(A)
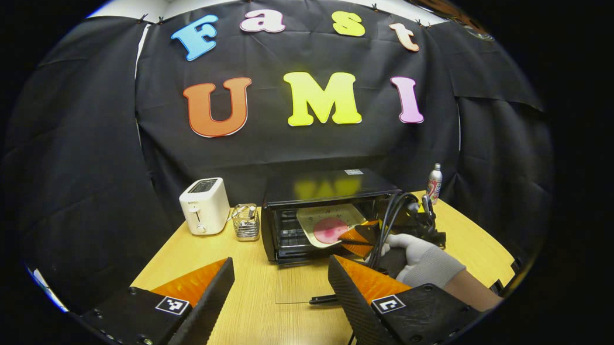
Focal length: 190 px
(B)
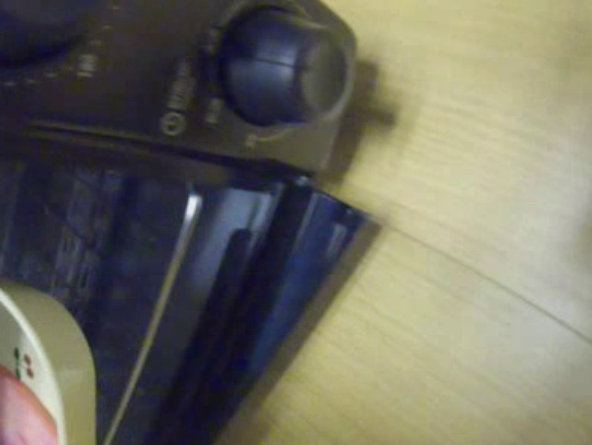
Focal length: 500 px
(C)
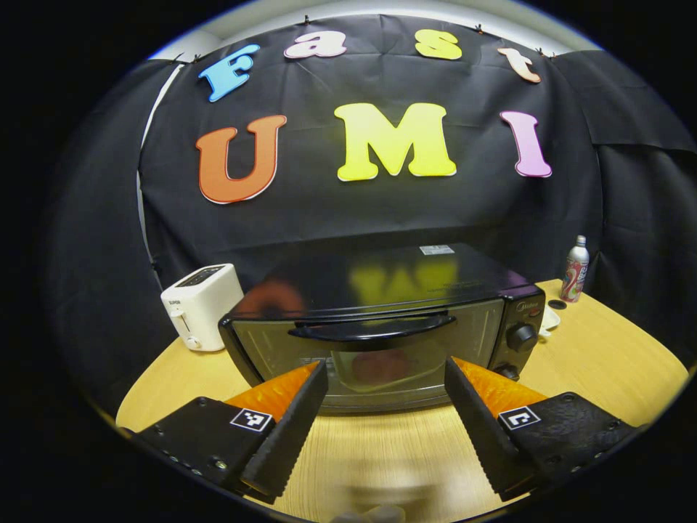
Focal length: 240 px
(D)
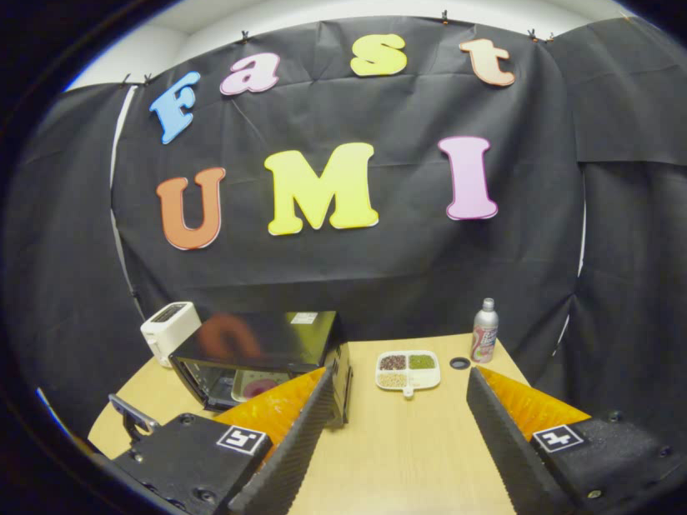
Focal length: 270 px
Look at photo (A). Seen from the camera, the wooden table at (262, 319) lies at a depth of 24.7 cm.
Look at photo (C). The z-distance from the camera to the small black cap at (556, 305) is 38.0 cm.
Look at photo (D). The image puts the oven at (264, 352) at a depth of 44.7 cm.
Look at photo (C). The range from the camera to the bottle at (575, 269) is 34.5 cm.
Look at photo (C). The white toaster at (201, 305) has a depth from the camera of 38.4 cm.
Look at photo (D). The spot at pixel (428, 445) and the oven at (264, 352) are 36.0 cm apart.
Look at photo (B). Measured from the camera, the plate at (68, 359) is 11.2 cm away.
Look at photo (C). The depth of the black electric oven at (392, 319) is 18.0 cm.
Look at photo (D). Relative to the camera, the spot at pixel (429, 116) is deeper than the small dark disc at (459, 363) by 9.9 cm.
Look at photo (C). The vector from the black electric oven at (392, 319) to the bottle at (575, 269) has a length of 51.7 cm.
